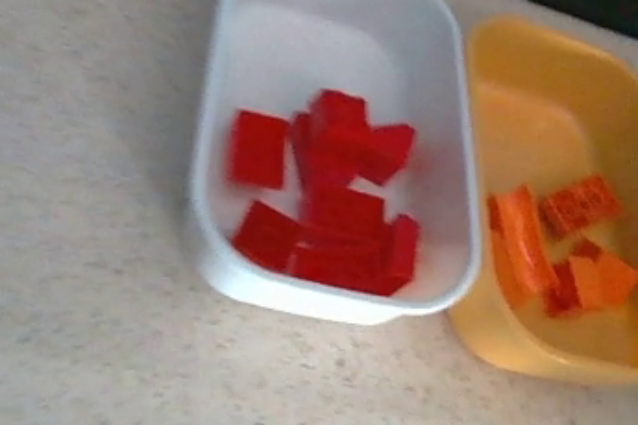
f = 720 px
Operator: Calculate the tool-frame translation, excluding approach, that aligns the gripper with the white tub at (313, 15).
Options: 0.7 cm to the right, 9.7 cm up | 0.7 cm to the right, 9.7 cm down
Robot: 0.7 cm to the right, 9.7 cm down
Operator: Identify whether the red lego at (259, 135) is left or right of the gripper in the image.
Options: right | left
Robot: left
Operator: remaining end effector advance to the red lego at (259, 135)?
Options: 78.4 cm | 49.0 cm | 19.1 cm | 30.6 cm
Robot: 30.6 cm
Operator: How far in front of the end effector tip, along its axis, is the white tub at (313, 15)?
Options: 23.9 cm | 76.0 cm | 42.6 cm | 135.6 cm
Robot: 42.6 cm
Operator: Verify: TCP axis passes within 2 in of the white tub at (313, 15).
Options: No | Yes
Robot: No
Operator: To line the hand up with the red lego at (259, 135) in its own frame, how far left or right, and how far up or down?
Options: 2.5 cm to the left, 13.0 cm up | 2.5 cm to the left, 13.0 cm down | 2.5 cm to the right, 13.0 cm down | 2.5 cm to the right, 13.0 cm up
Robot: 2.5 cm to the left, 13.0 cm down
